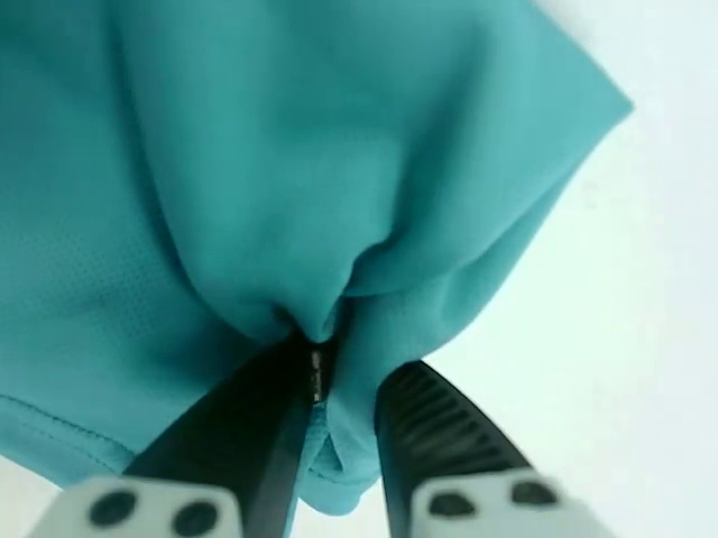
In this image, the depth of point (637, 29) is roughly 11 centimeters.
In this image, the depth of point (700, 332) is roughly 15 centimeters.
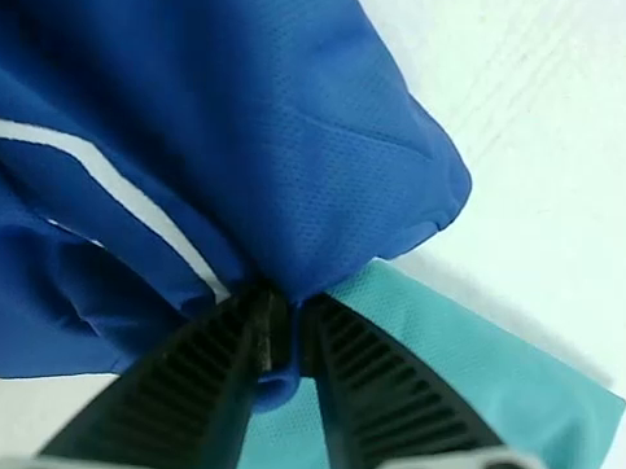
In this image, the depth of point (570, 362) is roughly 24 centimeters.
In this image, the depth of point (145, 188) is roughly 15 centimeters.
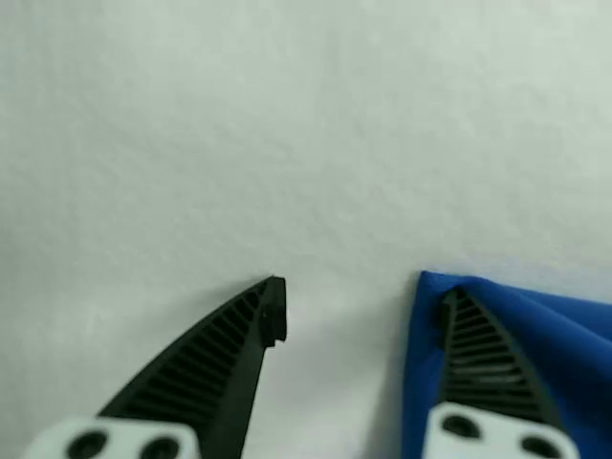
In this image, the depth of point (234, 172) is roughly 13 centimeters.
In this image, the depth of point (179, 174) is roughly 13 centimeters.
